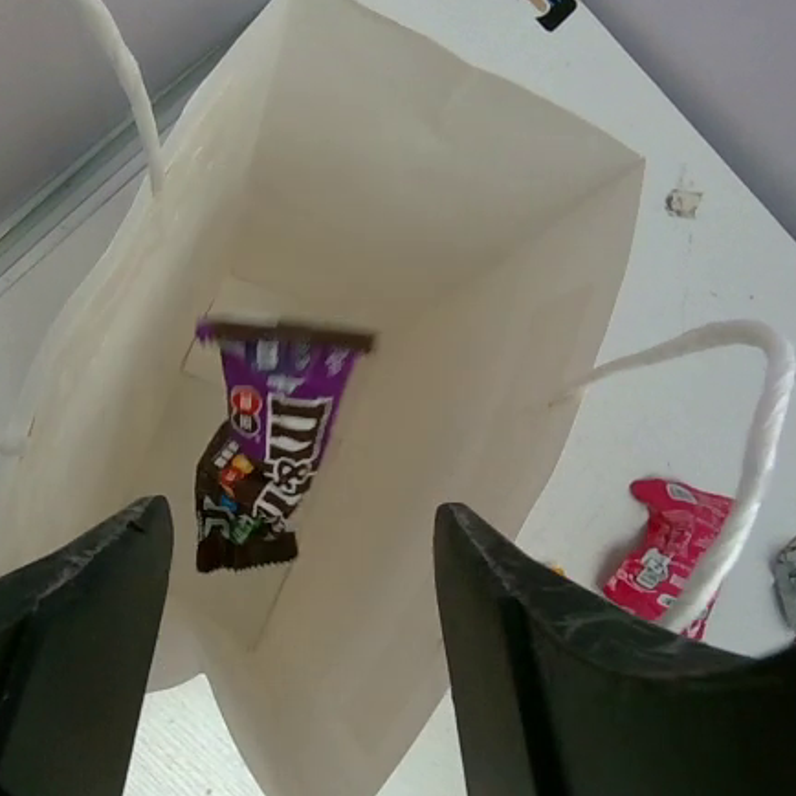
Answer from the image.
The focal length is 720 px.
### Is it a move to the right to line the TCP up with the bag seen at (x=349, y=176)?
yes

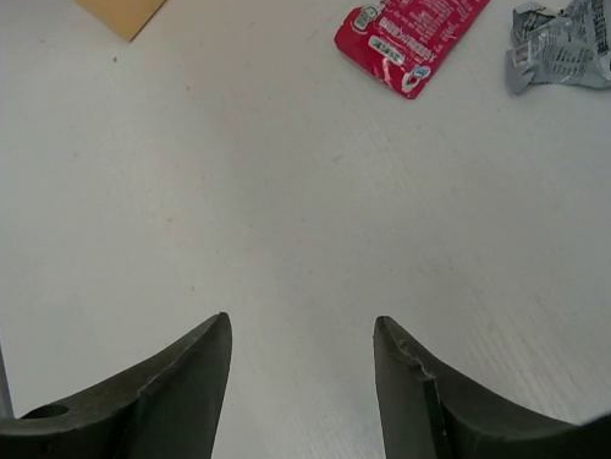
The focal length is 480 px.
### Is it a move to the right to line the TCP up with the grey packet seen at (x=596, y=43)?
yes

